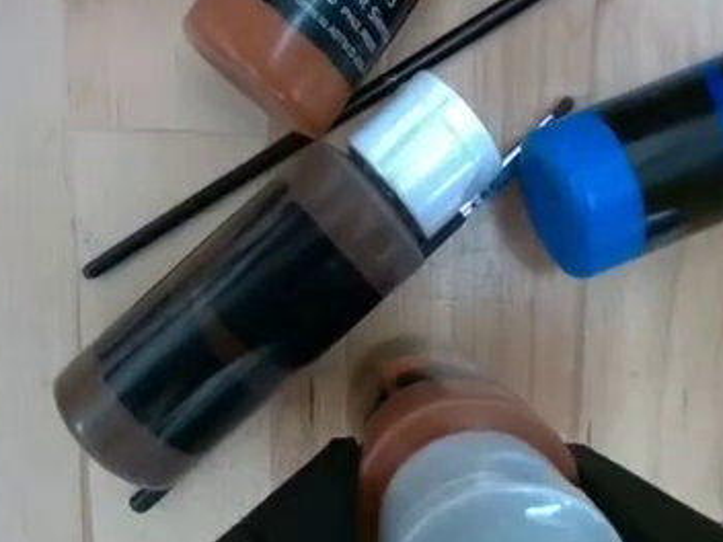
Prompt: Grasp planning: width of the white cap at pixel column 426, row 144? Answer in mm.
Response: 22 mm

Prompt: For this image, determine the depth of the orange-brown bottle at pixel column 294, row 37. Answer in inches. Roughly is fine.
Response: 5 in

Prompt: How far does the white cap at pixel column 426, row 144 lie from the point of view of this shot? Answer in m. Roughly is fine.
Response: 0.13 m

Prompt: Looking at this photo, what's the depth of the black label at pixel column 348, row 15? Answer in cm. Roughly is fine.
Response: 12 cm

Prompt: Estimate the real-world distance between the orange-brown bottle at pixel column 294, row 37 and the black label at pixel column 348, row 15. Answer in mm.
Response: 11 mm

